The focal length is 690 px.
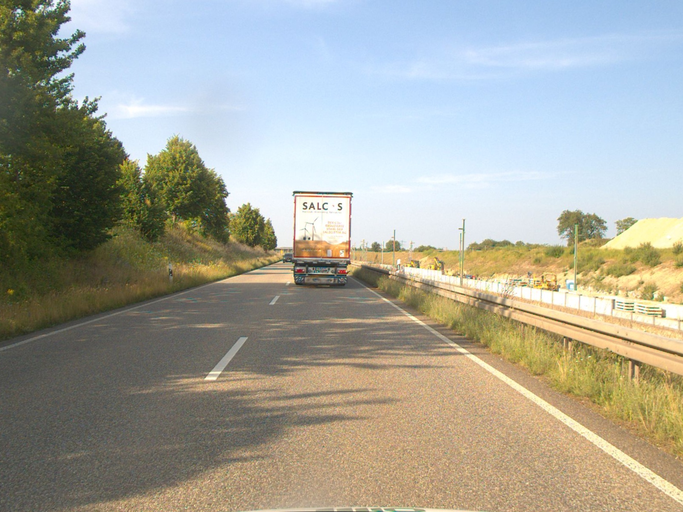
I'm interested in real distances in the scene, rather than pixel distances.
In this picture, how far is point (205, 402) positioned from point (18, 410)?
177 centimetres

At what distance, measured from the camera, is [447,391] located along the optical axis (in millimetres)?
7808

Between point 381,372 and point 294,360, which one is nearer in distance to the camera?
point 381,372

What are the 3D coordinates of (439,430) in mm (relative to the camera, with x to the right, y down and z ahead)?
(845, 1436, 5959)

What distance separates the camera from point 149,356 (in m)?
10.1

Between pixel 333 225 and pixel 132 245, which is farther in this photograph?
pixel 132 245

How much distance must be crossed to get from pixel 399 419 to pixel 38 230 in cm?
1999

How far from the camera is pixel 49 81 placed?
22348 millimetres

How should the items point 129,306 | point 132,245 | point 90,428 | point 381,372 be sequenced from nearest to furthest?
point 90,428, point 381,372, point 129,306, point 132,245

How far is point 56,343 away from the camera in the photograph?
37.9ft

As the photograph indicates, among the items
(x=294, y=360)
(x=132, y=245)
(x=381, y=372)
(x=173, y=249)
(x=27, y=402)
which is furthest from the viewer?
(x=173, y=249)

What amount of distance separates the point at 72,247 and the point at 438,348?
20.4m

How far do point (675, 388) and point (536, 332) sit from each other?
3.74 m

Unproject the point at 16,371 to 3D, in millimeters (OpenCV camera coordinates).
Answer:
(-4157, 1409, 8791)

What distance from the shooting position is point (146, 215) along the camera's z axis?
44.8 m

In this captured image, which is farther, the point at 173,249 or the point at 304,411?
the point at 173,249

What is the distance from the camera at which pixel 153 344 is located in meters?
11.3

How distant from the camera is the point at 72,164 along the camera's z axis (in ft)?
85.8

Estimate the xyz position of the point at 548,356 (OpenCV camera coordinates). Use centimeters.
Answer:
(273, 127, 914)

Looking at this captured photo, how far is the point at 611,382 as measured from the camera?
7811mm

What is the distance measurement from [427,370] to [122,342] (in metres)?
5.41

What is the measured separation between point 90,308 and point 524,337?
34.6ft

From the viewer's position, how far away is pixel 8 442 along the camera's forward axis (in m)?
5.58
